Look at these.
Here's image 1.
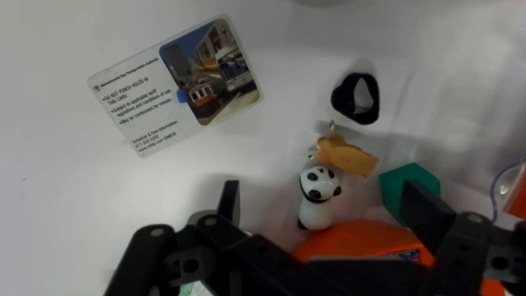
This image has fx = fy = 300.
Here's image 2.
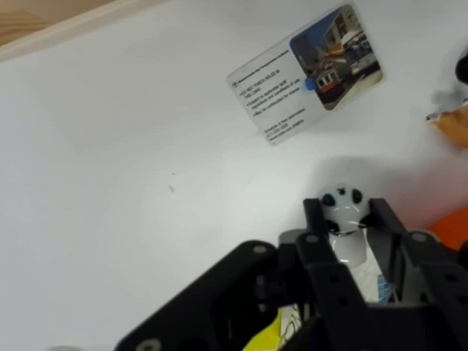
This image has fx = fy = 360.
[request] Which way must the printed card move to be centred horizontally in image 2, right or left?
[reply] left
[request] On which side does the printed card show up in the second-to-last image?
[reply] left
